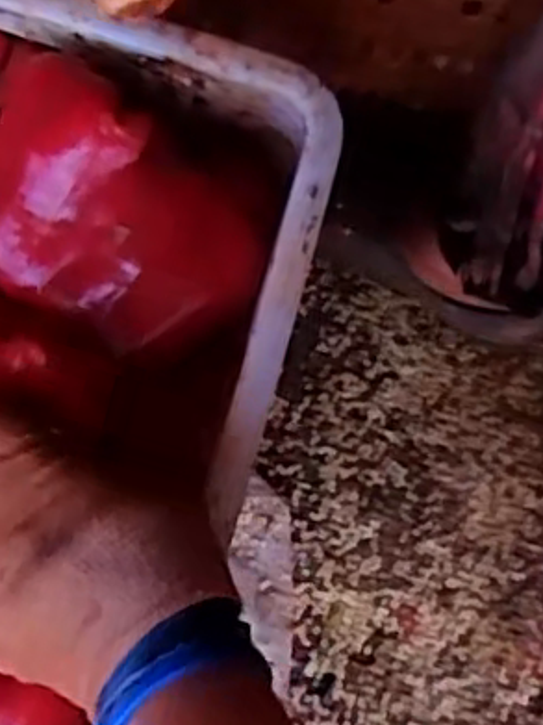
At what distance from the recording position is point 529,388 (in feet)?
2.530

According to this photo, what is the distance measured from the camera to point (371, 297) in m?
0.754

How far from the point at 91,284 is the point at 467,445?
36.9cm

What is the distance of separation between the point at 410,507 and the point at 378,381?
0.289ft

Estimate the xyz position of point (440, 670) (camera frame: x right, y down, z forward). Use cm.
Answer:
(11.0, 20.3, 73.8)

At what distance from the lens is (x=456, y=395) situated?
0.764 metres

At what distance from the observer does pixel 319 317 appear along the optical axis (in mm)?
751

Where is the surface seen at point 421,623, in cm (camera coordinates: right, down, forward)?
(9.9, 17.4, 74.2)

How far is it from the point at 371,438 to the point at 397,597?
10.7cm

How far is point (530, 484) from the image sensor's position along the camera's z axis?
761 mm

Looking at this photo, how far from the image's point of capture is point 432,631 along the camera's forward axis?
2.431ft

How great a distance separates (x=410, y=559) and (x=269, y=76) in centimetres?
38.5

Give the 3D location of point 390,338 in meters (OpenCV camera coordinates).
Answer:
(0.082, -0.018, 0.758)

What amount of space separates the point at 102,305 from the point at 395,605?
0.362 m

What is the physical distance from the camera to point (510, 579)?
0.749 m

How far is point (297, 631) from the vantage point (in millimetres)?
732

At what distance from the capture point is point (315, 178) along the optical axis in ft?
1.569
